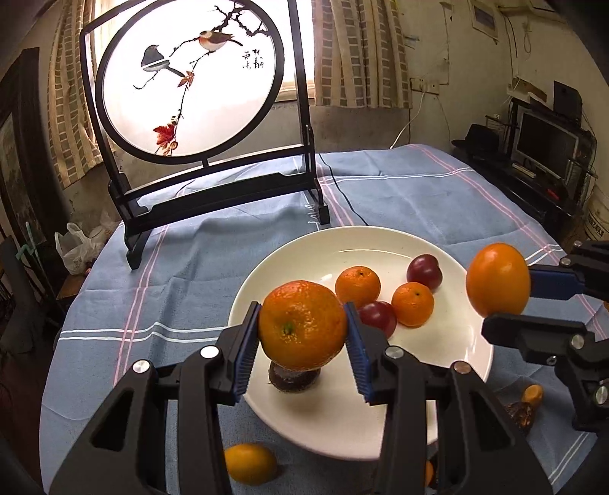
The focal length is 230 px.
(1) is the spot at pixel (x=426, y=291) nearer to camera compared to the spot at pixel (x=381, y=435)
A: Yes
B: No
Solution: B
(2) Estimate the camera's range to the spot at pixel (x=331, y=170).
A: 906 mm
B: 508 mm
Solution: B
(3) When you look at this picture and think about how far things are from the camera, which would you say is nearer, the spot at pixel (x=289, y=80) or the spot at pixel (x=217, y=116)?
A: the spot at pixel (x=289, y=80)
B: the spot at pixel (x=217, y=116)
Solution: B
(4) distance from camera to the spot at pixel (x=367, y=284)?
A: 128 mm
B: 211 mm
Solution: B
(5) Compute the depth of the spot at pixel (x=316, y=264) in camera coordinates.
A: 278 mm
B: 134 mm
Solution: A
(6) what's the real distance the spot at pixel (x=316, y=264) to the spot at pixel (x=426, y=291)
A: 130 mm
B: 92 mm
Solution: A
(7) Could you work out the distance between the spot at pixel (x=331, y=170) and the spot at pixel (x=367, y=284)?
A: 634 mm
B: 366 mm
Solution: B
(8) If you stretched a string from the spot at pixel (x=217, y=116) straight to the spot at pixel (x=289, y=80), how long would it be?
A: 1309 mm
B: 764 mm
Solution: B
